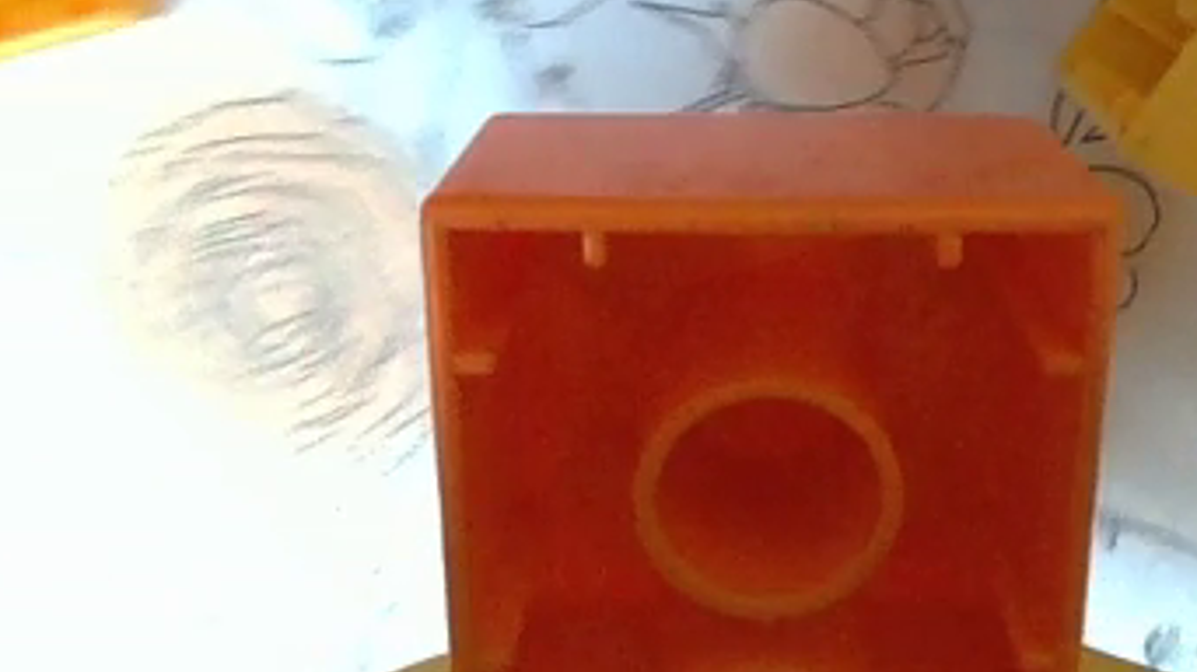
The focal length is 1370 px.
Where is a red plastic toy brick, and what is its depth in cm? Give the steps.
Location: (775, 362)
Edges: (449, 575), (1083, 575)
Apparent size = 1083 - 449 = 634 px
Actual size ≈ 3.1 cm
Distance = focal length * actual size / apparent size = 1370 * 3.1 / 634 = 6.7 cm
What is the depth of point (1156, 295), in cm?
11.9
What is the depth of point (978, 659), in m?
0.073
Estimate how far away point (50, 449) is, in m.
0.131
